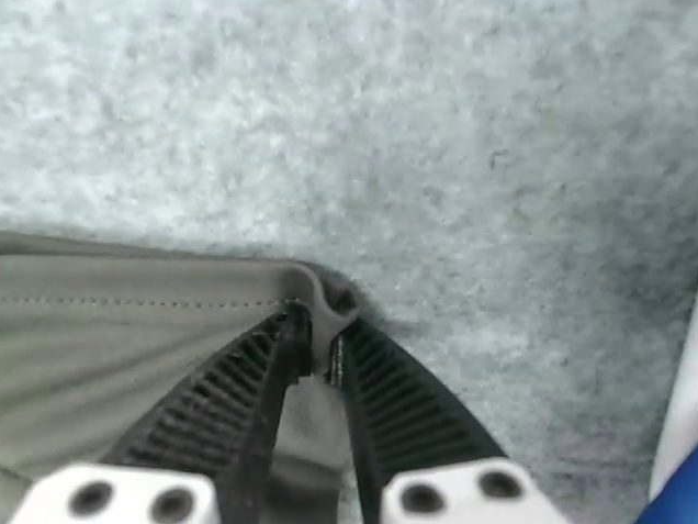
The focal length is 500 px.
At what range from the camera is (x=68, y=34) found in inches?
3.69

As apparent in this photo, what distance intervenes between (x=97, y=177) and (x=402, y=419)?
0.081 metres

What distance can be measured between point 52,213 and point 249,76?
5.6 cm

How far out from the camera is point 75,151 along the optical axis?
10.4cm

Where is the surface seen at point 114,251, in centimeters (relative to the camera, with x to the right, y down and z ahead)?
(-5.3, -0.2, 11.3)

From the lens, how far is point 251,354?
10.8 cm

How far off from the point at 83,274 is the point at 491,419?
0.107 metres

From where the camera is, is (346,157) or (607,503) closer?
(346,157)

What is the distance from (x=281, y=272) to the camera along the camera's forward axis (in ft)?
0.370

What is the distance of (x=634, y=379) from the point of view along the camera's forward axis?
12.4 centimetres

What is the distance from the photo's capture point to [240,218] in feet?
0.358

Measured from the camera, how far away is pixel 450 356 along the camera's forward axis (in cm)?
12.3

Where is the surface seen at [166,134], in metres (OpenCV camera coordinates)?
(-0.037, -0.026, 0.101)

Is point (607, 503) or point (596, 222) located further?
point (607, 503)

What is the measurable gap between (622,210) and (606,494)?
87mm

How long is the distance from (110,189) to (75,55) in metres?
0.027

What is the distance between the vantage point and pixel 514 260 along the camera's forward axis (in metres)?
0.111

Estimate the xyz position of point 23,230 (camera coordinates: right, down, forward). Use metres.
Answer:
(-0.074, -0.007, 0.113)

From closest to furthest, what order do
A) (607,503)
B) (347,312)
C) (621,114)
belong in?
(621,114), (347,312), (607,503)

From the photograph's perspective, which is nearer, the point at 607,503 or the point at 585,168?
the point at 585,168

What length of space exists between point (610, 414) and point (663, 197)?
0.193 feet

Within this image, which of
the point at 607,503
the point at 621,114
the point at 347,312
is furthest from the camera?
the point at 607,503

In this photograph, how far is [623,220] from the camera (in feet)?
0.344
